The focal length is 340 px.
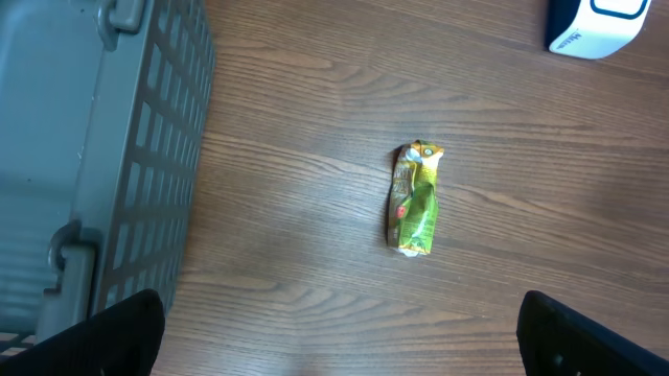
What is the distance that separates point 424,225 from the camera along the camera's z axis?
378 mm

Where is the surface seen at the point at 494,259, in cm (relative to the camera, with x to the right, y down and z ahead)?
(20.7, 9.2, 44.2)

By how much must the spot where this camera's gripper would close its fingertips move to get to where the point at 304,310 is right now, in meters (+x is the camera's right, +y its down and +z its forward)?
(-0.038, 0.114, 0.316)

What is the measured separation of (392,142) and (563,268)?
288 millimetres

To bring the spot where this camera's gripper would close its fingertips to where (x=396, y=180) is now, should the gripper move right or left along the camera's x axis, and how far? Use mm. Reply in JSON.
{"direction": "right", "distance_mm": 74}

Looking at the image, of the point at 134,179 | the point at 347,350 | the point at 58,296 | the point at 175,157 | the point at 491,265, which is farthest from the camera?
the point at 491,265

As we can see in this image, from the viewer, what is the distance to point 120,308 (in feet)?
0.267

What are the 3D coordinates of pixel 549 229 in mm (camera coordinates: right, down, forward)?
(286, 54, 453)

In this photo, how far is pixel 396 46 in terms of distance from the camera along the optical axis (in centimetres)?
44.4

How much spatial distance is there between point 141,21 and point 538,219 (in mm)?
482

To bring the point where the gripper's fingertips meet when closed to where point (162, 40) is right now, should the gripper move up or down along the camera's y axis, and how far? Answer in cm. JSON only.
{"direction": "up", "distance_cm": 12.5}

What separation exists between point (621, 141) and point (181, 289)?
0.618 meters

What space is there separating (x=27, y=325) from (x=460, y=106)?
0.573 metres

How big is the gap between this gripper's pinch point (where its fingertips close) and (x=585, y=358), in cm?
5.8

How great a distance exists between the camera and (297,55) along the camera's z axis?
1.407 feet

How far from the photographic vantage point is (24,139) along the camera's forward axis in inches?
15.02

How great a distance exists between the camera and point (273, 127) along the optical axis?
1.378 ft

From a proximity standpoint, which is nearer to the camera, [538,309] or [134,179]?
[538,309]

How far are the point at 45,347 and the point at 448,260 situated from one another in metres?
0.425

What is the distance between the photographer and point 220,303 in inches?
15.82

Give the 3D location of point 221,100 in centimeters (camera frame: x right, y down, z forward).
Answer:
(-14.2, -10.9, 41.5)

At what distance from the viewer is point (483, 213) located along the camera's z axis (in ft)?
1.456

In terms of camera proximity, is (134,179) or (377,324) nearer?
(134,179)

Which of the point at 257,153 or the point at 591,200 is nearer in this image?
the point at 257,153

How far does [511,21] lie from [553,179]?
0.739 ft

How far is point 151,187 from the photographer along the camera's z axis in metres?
0.228

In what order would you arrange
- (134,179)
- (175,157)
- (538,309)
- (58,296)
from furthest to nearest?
(175,157) → (134,179) → (58,296) → (538,309)
